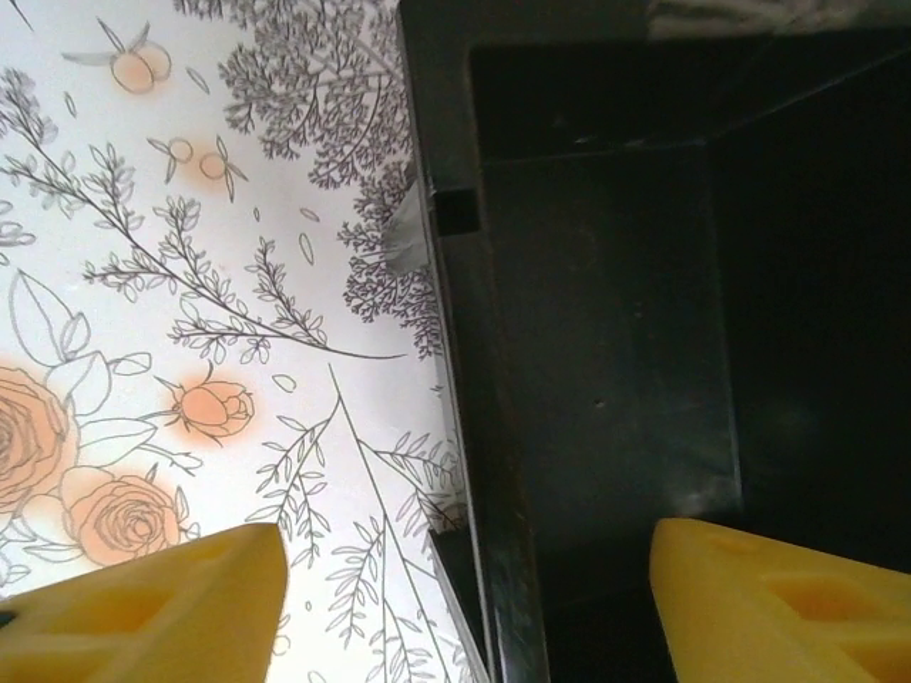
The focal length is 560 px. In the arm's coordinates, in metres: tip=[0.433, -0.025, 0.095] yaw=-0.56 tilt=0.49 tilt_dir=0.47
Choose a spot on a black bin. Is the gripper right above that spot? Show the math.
Black bin: pixel (669, 221)
Where the gripper would land: (471, 545)
Error right in the image ≈ 0.088 m
Error up in the image ≈ 0.068 m
Image right, in the arm's axes = (cos(yaw), sin(yaw)) = (cos(-0.56), sin(-0.56)) = (0.847, -0.531)
Image up, in the arm's axes = (-sin(yaw), cos(yaw)) = (0.531, 0.847)
Move = error right × image right + error up × image up = 0.088 × (0.847, -0.531) + 0.068 × (0.531, 0.847) = (0.111, 0.011) m
Target = tip + move = (0.433, -0.025) + (0.111, 0.011) = (0.544, -0.014) m
Distance to move = √(0.111² + 0.011²) = 0.112 m
Lined up (within 0.02 m)? 0.112 ≥ 0.02, so no
